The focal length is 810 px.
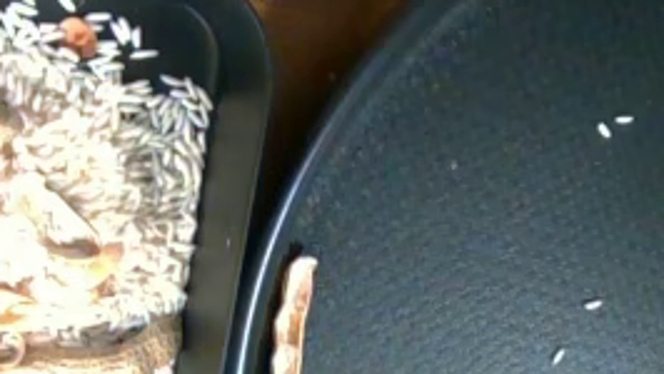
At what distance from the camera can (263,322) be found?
0.23m

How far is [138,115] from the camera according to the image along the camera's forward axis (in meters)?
0.23

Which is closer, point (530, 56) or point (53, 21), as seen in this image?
point (53, 21)

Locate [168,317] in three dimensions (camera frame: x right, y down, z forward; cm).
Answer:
(-4.7, 3.9, 24.3)

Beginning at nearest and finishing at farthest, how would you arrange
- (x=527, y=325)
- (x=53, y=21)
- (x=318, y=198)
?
(x=53, y=21) → (x=318, y=198) → (x=527, y=325)

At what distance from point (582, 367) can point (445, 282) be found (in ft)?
0.21

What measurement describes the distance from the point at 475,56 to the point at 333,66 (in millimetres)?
43

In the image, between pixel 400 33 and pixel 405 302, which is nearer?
pixel 400 33

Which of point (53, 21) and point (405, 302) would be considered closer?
point (53, 21)

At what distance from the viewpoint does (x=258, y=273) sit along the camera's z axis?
22.8 cm

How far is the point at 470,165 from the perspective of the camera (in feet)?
0.83

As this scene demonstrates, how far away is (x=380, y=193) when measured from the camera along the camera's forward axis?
0.812 feet

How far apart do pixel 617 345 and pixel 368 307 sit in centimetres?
9.5

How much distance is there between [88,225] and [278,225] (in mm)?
51

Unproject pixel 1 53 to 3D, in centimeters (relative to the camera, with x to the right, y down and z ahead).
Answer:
(-8.4, -3.4, 21.9)

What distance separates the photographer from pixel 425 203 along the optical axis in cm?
25.1

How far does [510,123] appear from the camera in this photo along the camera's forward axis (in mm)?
251

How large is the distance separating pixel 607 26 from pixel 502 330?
10.5 cm

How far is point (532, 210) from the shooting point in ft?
0.85

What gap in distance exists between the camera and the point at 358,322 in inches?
10.07

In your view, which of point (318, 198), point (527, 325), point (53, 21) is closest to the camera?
point (53, 21)

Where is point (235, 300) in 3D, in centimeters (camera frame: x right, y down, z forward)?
(-2.6, 3.2, 22.8)

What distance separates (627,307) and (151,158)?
0.17 m
